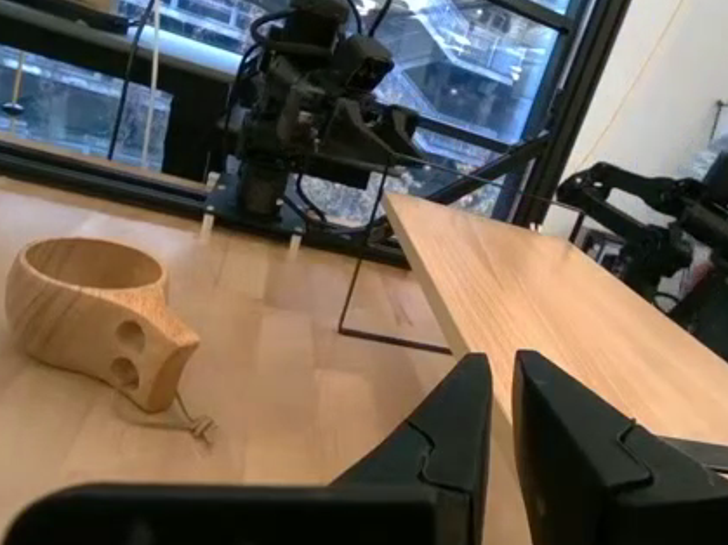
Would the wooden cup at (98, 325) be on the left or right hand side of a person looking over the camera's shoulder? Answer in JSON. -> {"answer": "left"}
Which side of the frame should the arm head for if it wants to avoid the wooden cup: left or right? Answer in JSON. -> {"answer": "right"}
